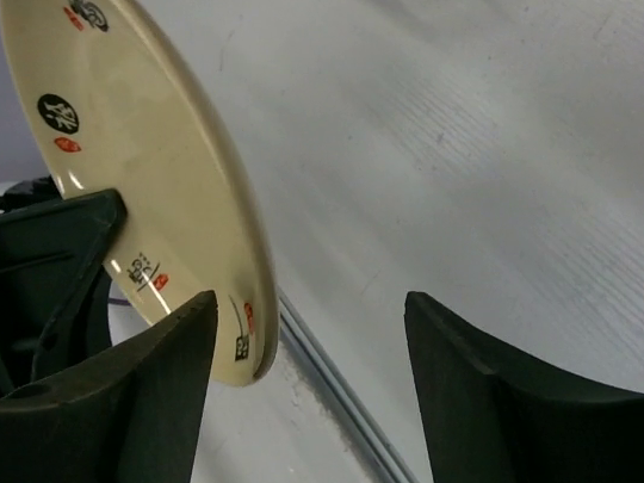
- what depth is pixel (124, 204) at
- Looks like 8.0 inches.
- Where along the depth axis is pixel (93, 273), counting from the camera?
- 8.6 inches or so.
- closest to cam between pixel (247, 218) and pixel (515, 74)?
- That would be pixel (247, 218).
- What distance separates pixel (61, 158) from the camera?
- That's 8.1 inches.
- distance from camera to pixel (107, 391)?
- Around 2.9 inches.
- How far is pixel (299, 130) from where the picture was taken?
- The depth is 15.5 inches.
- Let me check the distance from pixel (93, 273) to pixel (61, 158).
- Best guess: 2.2 inches.
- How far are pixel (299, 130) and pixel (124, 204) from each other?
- Close to 8.5 inches.
